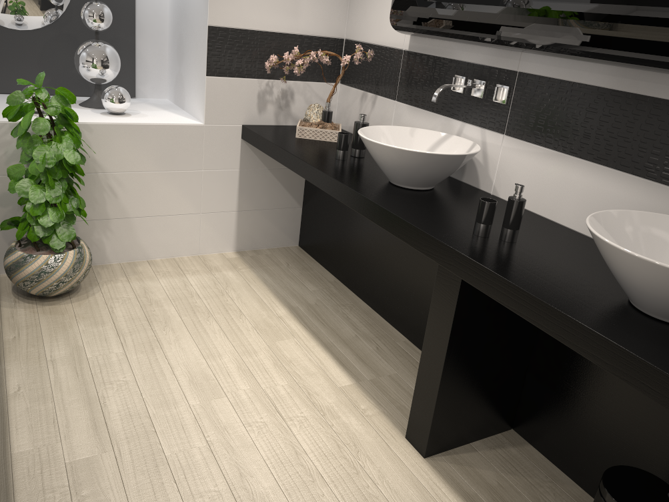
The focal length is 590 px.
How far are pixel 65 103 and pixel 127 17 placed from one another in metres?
1.24

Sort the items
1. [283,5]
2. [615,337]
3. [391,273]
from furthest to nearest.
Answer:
[283,5] → [391,273] → [615,337]

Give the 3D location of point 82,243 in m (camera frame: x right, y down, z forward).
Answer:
(-1.33, -0.04, 3.11)

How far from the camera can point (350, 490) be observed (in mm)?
2099

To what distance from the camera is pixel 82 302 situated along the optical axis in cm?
308

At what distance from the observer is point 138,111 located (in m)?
3.62

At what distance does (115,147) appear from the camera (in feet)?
10.8

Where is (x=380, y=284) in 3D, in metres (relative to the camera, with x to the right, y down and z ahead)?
(0.26, 0.18, 3.29)

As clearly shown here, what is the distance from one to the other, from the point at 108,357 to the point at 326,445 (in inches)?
42.6

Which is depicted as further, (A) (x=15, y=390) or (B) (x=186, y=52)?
(B) (x=186, y=52)

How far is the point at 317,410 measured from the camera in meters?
2.49

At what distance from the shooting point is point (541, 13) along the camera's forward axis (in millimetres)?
2108

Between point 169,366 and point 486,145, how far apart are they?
1.76m

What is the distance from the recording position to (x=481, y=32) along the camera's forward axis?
244 cm

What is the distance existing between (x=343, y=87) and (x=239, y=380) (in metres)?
2.05

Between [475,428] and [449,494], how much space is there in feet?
1.09

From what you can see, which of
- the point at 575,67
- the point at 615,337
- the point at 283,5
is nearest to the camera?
the point at 615,337

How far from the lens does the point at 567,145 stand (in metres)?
2.35

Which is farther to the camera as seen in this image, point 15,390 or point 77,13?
point 77,13

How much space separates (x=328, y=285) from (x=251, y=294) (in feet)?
1.63

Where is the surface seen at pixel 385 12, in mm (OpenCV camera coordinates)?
(288, -1356, 3322)

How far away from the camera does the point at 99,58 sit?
11.2 ft

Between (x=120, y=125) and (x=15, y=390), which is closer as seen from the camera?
(x=15, y=390)
